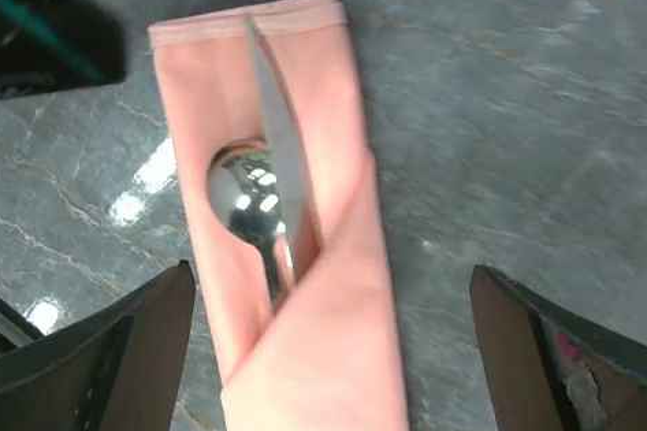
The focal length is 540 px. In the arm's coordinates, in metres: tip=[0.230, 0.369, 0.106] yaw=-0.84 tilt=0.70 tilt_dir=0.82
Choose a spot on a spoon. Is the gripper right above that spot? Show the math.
Spoon: pixel (242, 189)
Where the gripper would land: (347, 222)
Offset right in the picture ≈ -0.042 m
Offset up in the picture ≈ 0.015 m
Picture right, in the arm's axes = (cos(yaw), sin(yaw)) = (cos(-0.84), sin(-0.84)) = (0.667, -0.745)
Picture up, in the arm's axes = (-sin(yaw), cos(yaw)) = (0.745, 0.667)
Move = offset right · picture right + offset up · picture up = -0.042 · (0.667, -0.745) + 0.015 · (0.745, 0.667) = (-0.017, 0.041) m
New position = tip + move = (0.230, 0.369) + (-0.017, 0.041) = (0.213, 0.410) m
Length of the move = √((-0.017)² + 0.041²) = 0.044 m
Lined up (within 0.02 m)? 0.044 ≥ 0.02, so no
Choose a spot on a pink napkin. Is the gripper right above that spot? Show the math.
Pink napkin: pixel (312, 397)
Where the gripper would land: (347, 222)
Offset right in the picture ≈ -0.016 m
Offset up in the picture ≈ -0.079 m
Picture right, in the arm's axes = (cos(yaw), sin(yaw)) = (cos(-0.84), sin(-0.84)) = (0.667, -0.745)
Picture up, in the arm's axes = (-sin(yaw), cos(yaw)) = (0.745, 0.667)
Move = offset right · picture right + offset up · picture up = -0.016 · (0.667, -0.745) + (-0.079) · (0.745, 0.667) = (-0.070, -0.041) m
New position = tip + move = (0.230, 0.369) + (-0.070, -0.041) = (0.160, 0.328) m
Length of the move = √((-0.070)² + (-0.041)²) = 0.081 m
Lined up (within 0.02 m)? 0.081 ≥ 0.02, so no
